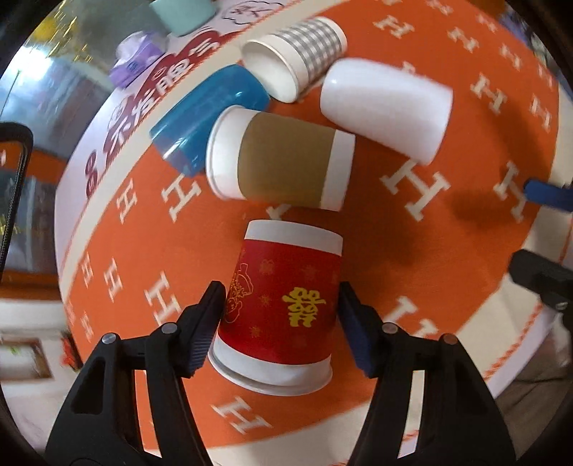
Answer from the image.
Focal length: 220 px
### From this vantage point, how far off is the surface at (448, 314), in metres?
~0.133 m.

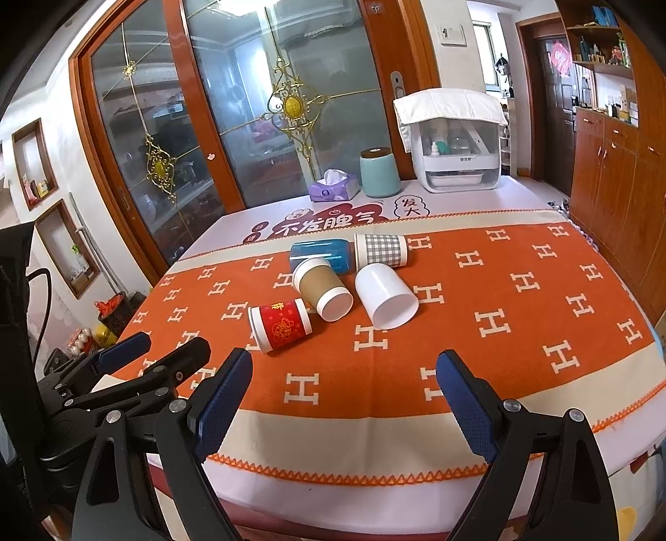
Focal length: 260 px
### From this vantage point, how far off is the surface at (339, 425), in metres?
~0.272 m.

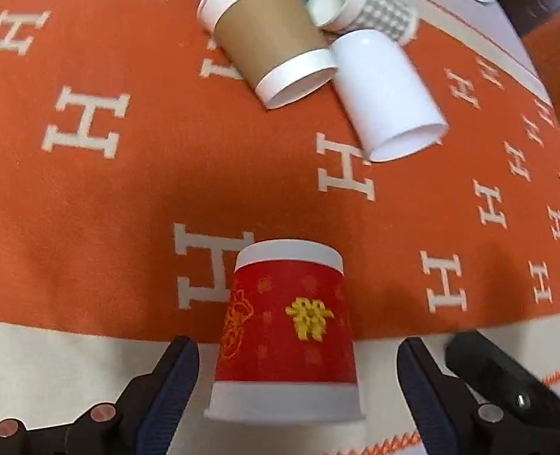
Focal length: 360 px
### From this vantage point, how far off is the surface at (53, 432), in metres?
~0.064 m.

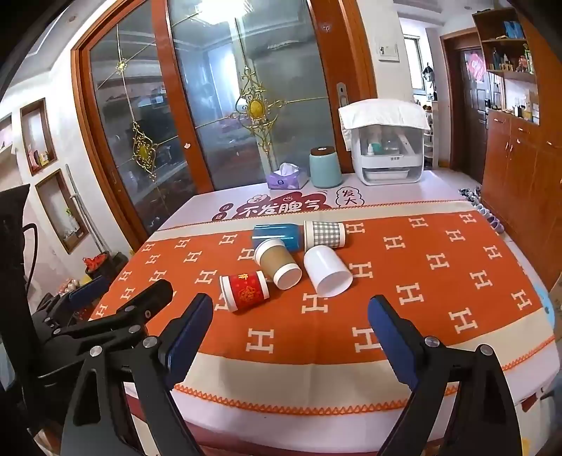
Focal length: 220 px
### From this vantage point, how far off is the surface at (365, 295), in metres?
~0.380 m.

